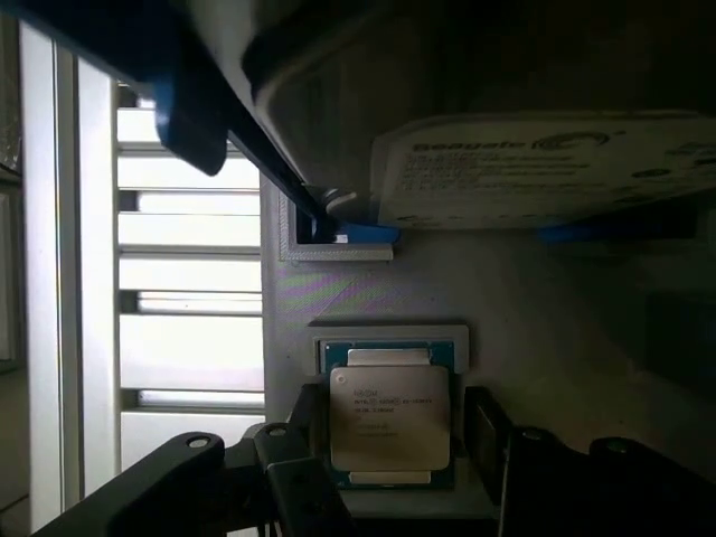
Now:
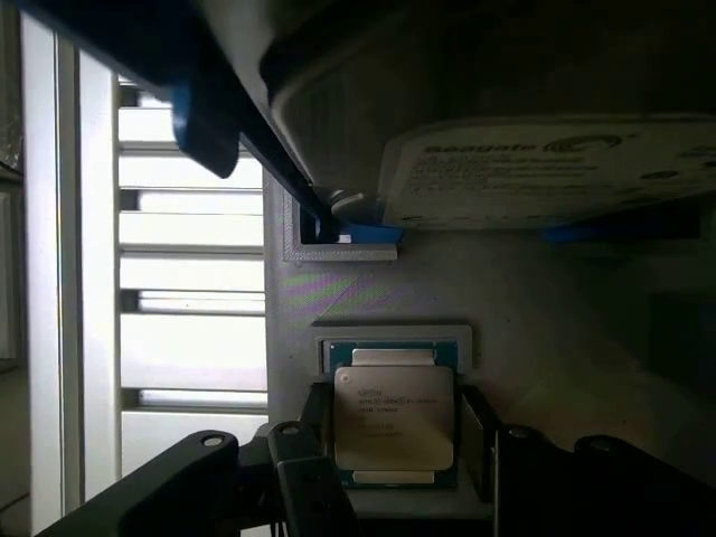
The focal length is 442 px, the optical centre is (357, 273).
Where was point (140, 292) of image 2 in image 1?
[139, 293]
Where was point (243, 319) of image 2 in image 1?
[242, 319]
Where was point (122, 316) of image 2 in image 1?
[121, 316]
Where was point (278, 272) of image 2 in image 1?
[274, 272]
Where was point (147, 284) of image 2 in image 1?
[146, 285]
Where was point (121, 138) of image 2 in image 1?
[120, 138]
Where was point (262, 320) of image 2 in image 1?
[259, 320]
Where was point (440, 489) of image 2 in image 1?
[437, 489]
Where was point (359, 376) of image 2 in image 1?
[355, 376]
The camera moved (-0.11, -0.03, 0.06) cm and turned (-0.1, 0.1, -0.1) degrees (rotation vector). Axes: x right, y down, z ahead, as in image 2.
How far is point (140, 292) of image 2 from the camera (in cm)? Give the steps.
In image 1: (139, 293)
Lens distortion: small
With the camera's turn undone = (139, 293) rotated by (0.1, -0.1, 0.1) degrees = (138, 292)
Disparity in x = 138 - 140 = -2 px, too small to triangulate
Estimated depth ≈ 17.6 cm
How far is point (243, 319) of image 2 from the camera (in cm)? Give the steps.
In image 1: (242, 319)
Lens distortion: small
With the camera's turn undone = (242, 319) rotated by (0.1, -0.1, 0.1) degrees = (241, 318)
Disparity in x = 241 - 243 = -2 px, too small to triangulate
Estimated depth ≈ 17.4 cm
